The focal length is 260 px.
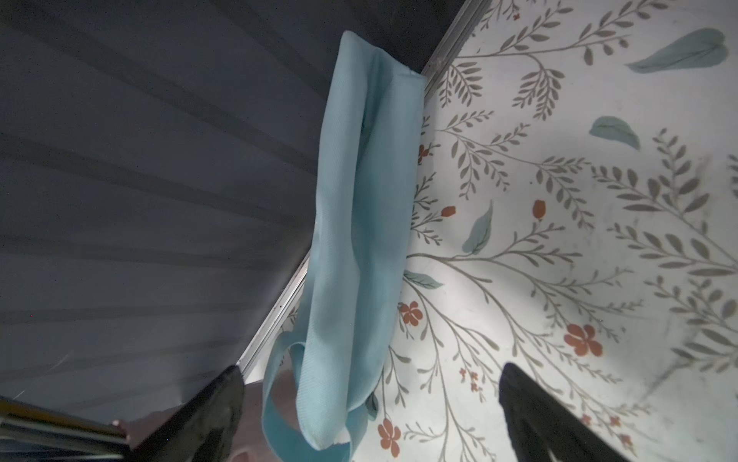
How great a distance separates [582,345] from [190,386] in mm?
390

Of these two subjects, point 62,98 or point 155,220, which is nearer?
point 62,98

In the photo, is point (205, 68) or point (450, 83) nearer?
point (205, 68)

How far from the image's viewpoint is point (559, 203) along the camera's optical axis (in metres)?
0.139

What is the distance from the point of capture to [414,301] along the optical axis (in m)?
0.175

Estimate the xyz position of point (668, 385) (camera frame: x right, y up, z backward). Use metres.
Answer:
(0.125, -0.060, -0.108)

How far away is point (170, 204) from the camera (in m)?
0.182

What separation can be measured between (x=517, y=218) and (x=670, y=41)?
0.101 m

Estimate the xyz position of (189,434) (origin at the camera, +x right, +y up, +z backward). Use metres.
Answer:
(-0.047, -0.050, -0.067)

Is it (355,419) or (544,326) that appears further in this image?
(355,419)

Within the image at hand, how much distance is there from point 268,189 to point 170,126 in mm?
78

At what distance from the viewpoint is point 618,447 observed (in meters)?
0.113

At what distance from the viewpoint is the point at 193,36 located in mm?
139

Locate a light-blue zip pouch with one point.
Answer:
(359,200)

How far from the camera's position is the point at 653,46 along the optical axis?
127 millimetres

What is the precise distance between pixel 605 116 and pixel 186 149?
0.243 meters

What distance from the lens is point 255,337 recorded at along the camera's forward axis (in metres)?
0.320

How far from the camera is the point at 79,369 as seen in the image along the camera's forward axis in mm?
215
